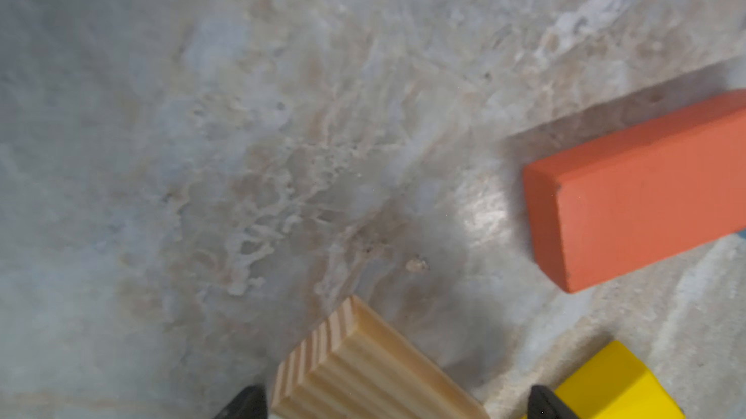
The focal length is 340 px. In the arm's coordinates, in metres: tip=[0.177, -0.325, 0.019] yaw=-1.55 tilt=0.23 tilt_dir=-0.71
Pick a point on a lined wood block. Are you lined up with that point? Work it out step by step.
Lined wood block: pixel (359, 391)
Spot straight below the gripper: (398, 398)
Gap right in the image ≈ -0.011 m
Gap up in the image ≈ 0.011 m
Image right, in the arm's axes = (cos(yaw), sin(yaw)) = (cos(-1.55), sin(-1.55)) = (0.021, -1.000)
Image up, in the arm's axes = (-sin(yaw), cos(yaw)) = (1.000, 0.021)
Move = gap right · image right + gap up · image up = -0.011 · (0.021, -1.000) + 0.011 · (1.000, 0.021) = (0.011, 0.011) m
Target = tip + move = (0.177, -0.325) + (0.011, 0.011) = (0.188, -0.314) m
Distance to move = √(0.011² + 0.011²) = 0.016 m
Lined up (within 0.02 m)? 0.016 < 0.02, so yes
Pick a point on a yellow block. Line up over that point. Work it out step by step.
Yellow block: pixel (613, 391)
Spot straight below the gripper: (398, 398)
Gap right in the image ≈ 0.063 m
Gap up in the image ≈ -0.001 m
Image right, in the arm's axes = (cos(yaw), sin(yaw)) = (cos(-1.55), sin(-1.55)) = (0.021, -1.000)
Image up, in the arm's axes = (-sin(yaw), cos(yaw)) = (1.000, 0.021)
Move = gap right · image right + gap up · image up = 0.063 · (0.021, -1.000) + (-0.001) · (1.000, 0.021) = (0.000, -0.063) m
Target = tip + move = (0.177, -0.325) + (0.000, -0.063) = (0.177, -0.388) m
Distance to move = √(0.000² + (-0.063)²) = 0.063 m
Lined up to begin with (within 0.02 m)? 0.063 ≥ 0.02, so no
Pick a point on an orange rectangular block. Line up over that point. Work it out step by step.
Orange rectangular block: pixel (680, 180)
Spot straight below the gripper: (398, 398)
Gap right in the image ≈ 0.065 m
Gap up in the image ≈ 0.059 m
Image right, in the arm's axes = (cos(yaw), sin(yaw)) = (cos(-1.55), sin(-1.55)) = (0.021, -1.000)
Image up, in the arm's axes = (-sin(yaw), cos(yaw)) = (1.000, 0.021)
Move = gap right · image right + gap up · image up = 0.065 · (0.021, -1.000) + 0.059 · (1.000, 0.021) = (0.060, -0.064) m
Target = tip + move = (0.177, -0.325) + (0.060, -0.064) = (0.237, -0.389) m
Distance to move = √(0.060² + (-0.064)²) = 0.088 m
Lined up to begin with (within 0.02 m)? 0.088 ≥ 0.02, so no
